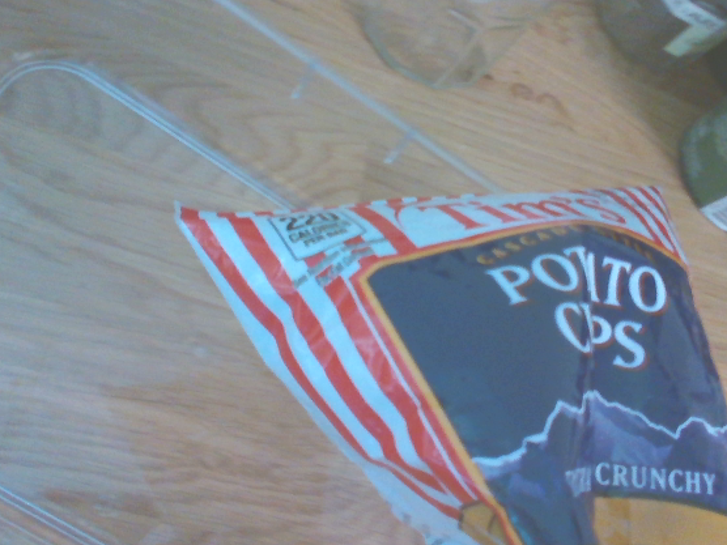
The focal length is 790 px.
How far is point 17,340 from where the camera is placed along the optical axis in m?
0.29

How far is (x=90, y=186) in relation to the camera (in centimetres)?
31.4

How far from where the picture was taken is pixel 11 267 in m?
0.29

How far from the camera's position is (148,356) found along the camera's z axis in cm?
30.1

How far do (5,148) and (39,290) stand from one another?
59 mm

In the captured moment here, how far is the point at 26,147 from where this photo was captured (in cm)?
31.0

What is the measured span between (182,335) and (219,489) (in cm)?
5.9

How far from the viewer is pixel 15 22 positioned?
326mm

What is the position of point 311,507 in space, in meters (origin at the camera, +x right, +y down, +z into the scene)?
(-0.020, 0.089, 0.305)

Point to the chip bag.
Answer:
(544, 370)

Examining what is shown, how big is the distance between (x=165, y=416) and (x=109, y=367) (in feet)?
0.09

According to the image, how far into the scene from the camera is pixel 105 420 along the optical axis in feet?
0.94

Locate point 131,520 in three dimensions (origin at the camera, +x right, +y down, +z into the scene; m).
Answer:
(-0.081, 0.086, 0.281)

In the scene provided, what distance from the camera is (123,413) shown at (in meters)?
0.29

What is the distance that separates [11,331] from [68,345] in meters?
0.02
